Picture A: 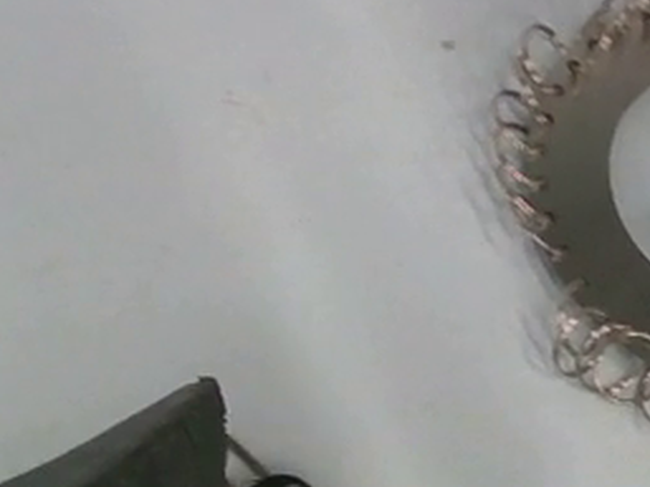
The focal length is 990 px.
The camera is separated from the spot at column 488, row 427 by 28 centimetres.
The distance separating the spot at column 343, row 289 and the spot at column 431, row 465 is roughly 6 centimetres.
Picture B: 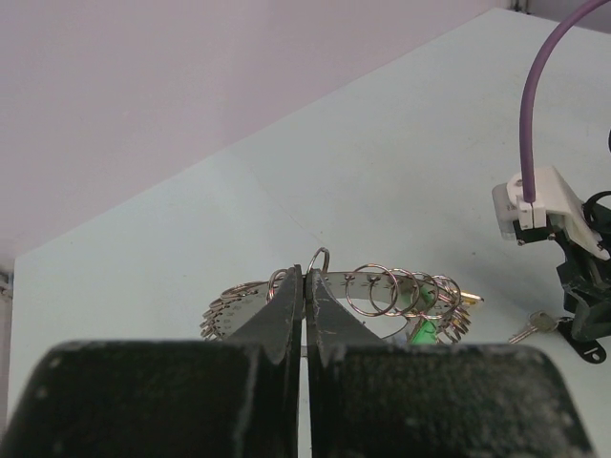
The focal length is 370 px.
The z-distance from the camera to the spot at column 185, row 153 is 68 centimetres.
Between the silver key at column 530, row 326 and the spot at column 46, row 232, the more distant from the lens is the spot at column 46, row 232.
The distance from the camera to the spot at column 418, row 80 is 71 centimetres.
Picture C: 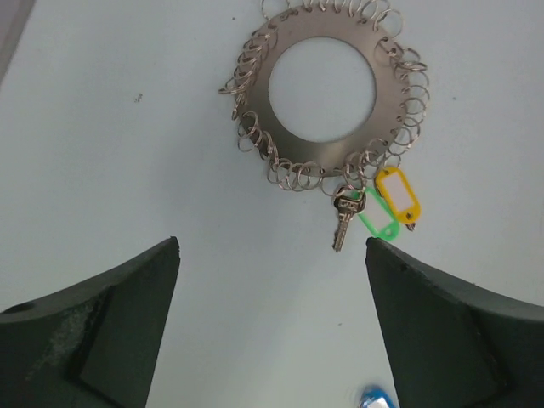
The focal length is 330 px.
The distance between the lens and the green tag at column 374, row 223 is 27 centimetres.
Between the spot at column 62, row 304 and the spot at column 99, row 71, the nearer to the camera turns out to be the spot at column 62, row 304.
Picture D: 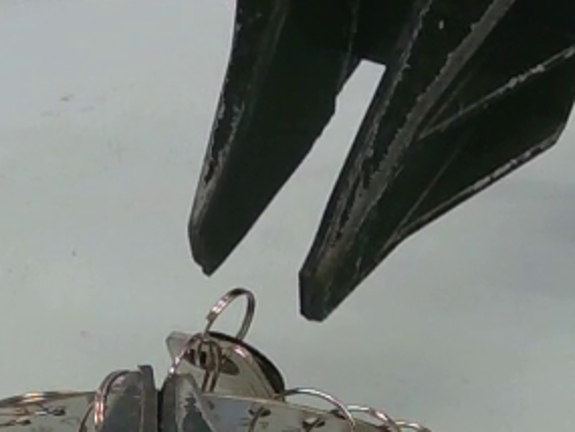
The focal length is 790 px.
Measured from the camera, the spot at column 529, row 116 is 18 centimetres away.
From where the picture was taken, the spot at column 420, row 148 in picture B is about 58 centimetres away.
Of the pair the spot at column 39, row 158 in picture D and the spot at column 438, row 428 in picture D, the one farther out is the spot at column 39, row 158 in picture D.
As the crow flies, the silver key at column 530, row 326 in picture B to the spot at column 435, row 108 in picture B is 41 centimetres.
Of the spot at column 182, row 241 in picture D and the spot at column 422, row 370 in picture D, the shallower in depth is the spot at column 422, row 370 in picture D.
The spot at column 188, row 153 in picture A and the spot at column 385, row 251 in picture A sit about 6 centimetres from each other.
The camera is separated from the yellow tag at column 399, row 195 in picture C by 27 centimetres.
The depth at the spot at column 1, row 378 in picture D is 49 centimetres.
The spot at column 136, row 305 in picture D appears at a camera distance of 52 centimetres.
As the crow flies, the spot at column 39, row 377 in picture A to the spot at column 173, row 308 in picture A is 4 centimetres.
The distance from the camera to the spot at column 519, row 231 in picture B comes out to 28 centimetres.
